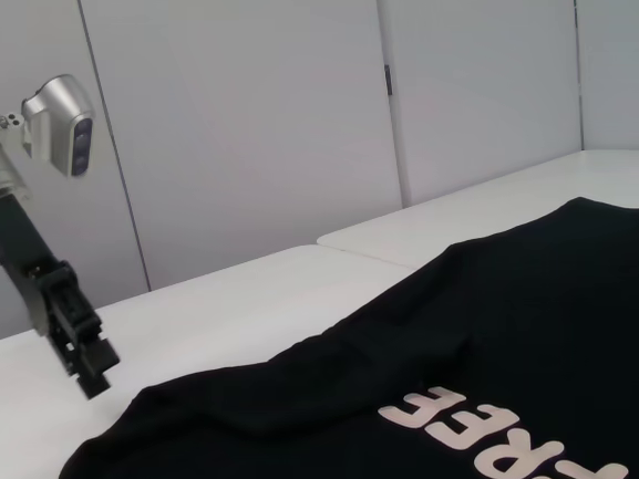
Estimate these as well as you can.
### The point at (493, 154) nearer to the lens than the point at (463, 392)? Yes or no?
No.

### How far does the camera sit from the point at (378, 155)?
Approx. 0.981m.

### Distance of the point at (250, 362) from the lens?
Approx. 0.558m.

### Please report the distance between the lens and the point at (626, 375).
Approx. 0.440m.

### Give me the range from the camera to the point at (131, 346).
Approx. 0.638m.

### What is the depth value of the point at (286, 341)?
Approx. 0.588m.

